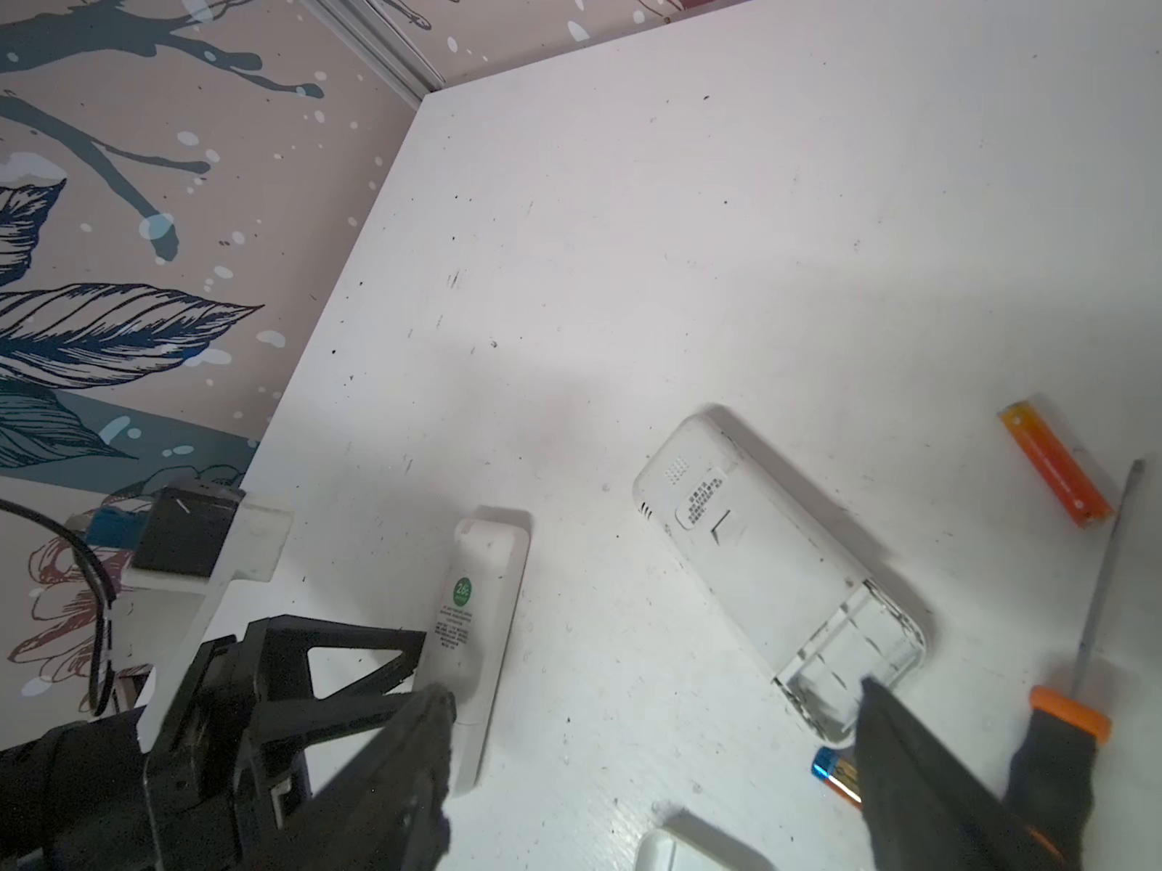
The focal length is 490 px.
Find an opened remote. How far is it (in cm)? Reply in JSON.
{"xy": [775, 574], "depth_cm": 19.2}
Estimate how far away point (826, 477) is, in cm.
20.9
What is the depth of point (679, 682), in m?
0.22
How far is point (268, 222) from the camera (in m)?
0.55
